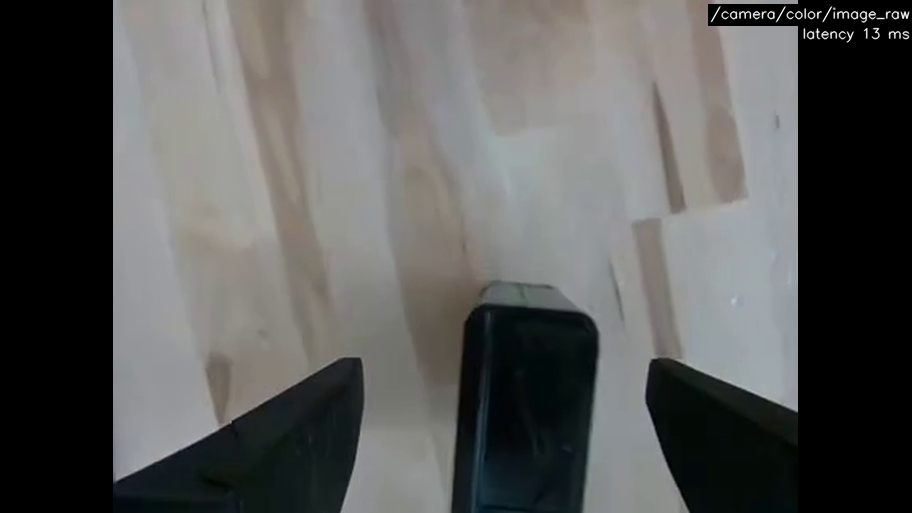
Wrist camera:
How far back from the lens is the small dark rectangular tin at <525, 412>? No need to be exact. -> 0.12 m
